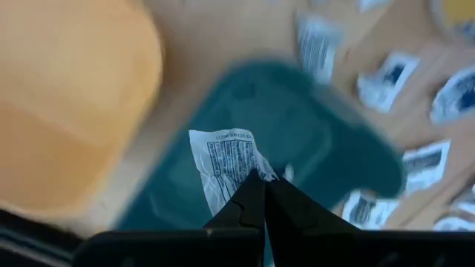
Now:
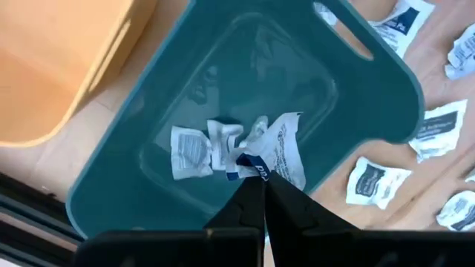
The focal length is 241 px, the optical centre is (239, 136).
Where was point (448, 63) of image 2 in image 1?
[432, 110]
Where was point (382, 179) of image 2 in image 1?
[373, 211]
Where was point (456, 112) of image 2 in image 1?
[440, 150]
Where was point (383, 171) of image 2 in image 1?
[373, 204]
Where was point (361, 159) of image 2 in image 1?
[354, 193]
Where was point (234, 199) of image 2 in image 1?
on the gripper
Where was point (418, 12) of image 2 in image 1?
[404, 67]
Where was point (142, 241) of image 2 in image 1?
on the gripper
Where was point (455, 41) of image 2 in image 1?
[438, 91]
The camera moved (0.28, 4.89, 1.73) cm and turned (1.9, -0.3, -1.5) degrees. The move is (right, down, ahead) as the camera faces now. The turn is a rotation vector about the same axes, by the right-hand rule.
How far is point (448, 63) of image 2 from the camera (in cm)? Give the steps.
Match in image 1: (432, 110)
Lens distortion: small
With the camera's turn undone = (432, 110) rotated by (-1.9, 0.3, 1.5) degrees = (434, 123)
Disparity in y = 123 − 63 = 60 px
Pixels from centre = 123 − 136 = -13 px
Depth = (focal length × move down − pixels from centre × move ahead) ÷ disparity = (241 × 4.89 − (-13) × 1.73) ÷ 60 = (1178.49 − (-22.49)) ÷ 60 = 1200.98 ÷ 60 = 20.0 cm
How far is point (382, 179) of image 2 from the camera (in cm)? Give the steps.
Match in image 1: (373, 211)
Lens distortion: small
With the camera's turn undone = (373, 211) rotated by (-1.9, 0.3, 1.5) degrees = (374, 224)
Disparity in y = 224 − 179 = 45 px
Pixels from centre = 224 − 136 = 88 px
Depth = (focal length × move down − pixels from centre × move ahead) ÷ disparity = (241 × 4.89 − 88 × 1.73) ÷ 45 = (1178.49 − 152.24) ÷ 45 = 1026.25 ÷ 45 = 22.8 cm
